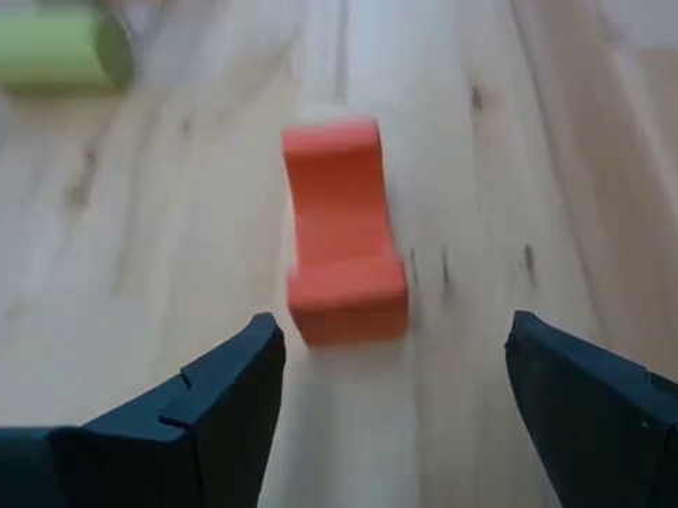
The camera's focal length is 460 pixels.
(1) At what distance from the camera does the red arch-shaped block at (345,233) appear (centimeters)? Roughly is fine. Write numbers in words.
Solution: Fourteen centimetres
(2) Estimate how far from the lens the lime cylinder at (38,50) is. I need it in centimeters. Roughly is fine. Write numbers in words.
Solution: Nineteen centimetres
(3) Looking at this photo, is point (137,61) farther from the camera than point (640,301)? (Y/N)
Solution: Y
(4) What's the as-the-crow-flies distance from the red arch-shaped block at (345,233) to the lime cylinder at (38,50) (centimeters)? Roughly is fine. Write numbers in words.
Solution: Sixteen centimetres
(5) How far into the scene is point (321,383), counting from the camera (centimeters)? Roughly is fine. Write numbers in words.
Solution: Thirteen centimetres
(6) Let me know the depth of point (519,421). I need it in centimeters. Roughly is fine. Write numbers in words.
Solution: Twelve centimetres
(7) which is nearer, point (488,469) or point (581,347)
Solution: Point (581,347)
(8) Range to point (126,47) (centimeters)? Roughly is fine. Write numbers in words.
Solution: Twenty-one centimetres
